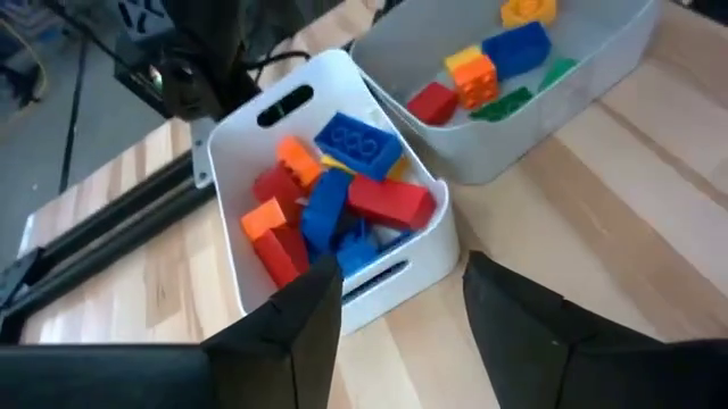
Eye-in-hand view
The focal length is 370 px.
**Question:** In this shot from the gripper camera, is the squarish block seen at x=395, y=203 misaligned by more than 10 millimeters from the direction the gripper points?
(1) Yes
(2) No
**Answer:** (1)

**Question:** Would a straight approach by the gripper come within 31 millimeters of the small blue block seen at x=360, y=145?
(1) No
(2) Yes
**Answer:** (2)

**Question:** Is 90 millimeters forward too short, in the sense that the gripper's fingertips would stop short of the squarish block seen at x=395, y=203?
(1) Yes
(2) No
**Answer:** (1)

